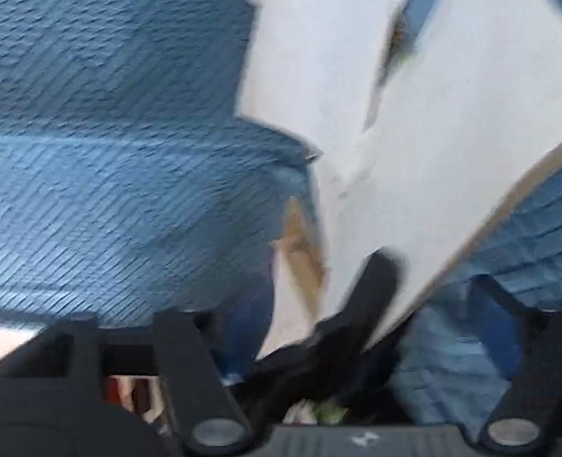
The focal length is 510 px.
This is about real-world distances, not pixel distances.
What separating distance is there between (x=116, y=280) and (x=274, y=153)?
27.6 cm

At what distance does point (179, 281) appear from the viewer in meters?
0.646

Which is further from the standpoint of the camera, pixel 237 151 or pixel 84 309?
pixel 84 309

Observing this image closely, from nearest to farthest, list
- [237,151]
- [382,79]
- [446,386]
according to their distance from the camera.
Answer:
1. [446,386]
2. [382,79]
3. [237,151]

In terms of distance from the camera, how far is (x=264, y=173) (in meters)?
0.547

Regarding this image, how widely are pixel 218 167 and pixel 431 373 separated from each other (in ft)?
1.086

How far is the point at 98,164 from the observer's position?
1.644 feet

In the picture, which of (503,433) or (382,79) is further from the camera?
(382,79)

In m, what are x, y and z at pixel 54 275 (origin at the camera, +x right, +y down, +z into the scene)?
(-0.297, 0.066, 0.609)

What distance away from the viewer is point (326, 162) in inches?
15.92

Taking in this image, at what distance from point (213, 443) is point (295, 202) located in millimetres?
422

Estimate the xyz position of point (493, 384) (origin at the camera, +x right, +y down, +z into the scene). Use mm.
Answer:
(99, 78, 221)

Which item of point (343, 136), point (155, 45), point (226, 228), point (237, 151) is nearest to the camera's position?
point (343, 136)

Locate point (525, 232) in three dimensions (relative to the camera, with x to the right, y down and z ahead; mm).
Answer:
(102, 3, 195)

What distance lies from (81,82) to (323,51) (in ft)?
0.716

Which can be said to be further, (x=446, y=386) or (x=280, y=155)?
(x=280, y=155)

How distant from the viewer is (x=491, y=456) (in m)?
0.054

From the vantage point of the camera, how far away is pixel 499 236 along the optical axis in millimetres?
212

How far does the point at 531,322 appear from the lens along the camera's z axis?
88mm

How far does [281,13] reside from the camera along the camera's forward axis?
41.1 cm

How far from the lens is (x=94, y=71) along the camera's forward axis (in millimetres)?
412

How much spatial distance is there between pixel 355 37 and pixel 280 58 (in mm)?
108

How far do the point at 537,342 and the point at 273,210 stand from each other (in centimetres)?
48.7
